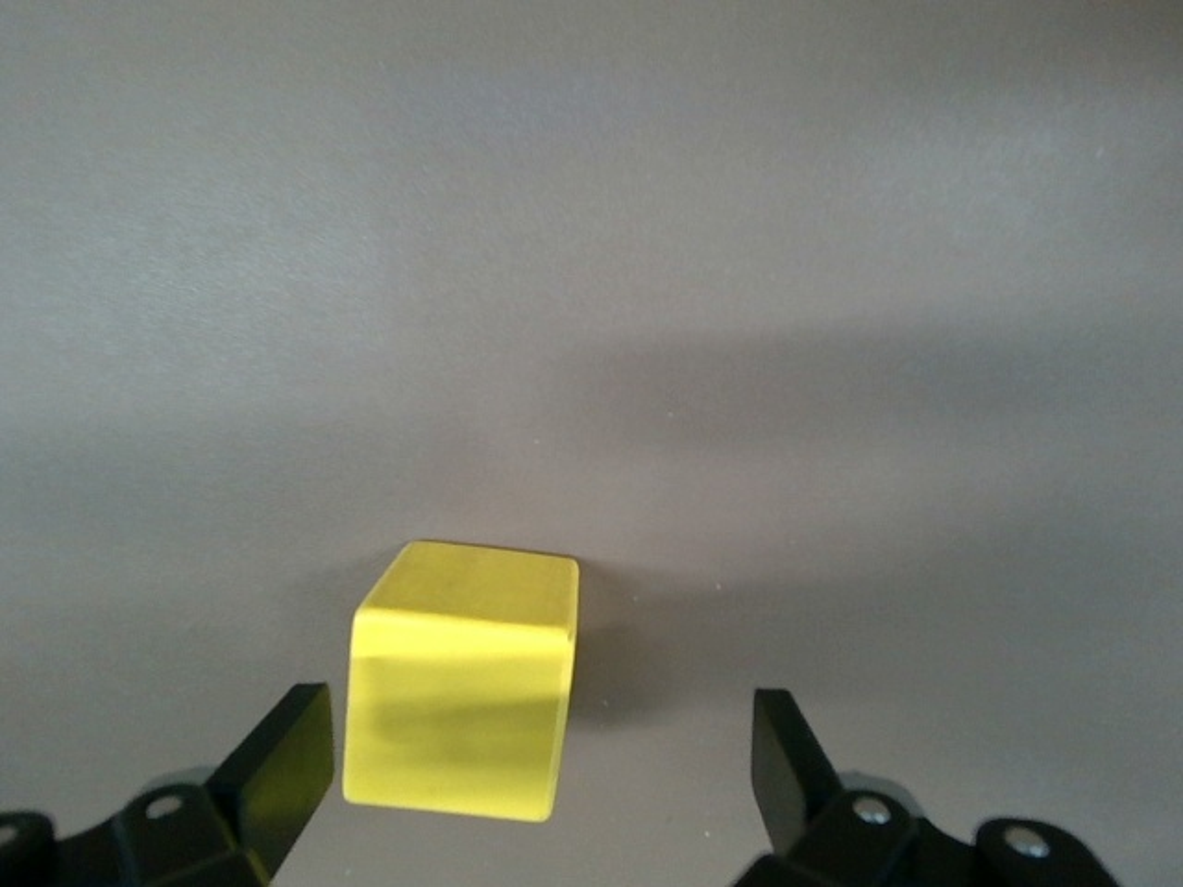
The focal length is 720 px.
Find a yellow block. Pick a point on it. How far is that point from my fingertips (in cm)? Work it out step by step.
Where the fingertips would meet: pixel (549, 706), depth: about 16.4 cm
Yellow block: pixel (463, 655), depth: about 15.9 cm
Forward = object depth - fingertip depth = 15.9 - 16.4 = -0.5 cm
Right of the fingertips: about -1.9 cm
Down from the fingertips: about -1.3 cm
Total distance = sqrt(forward^2 + right^2 + down^2) = sqrt((-0.5)^2 + (-1.9)^2 + (-1.3)^2) = 2.4 cm
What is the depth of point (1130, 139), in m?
0.181
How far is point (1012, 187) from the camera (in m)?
0.184
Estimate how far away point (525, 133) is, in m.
0.183
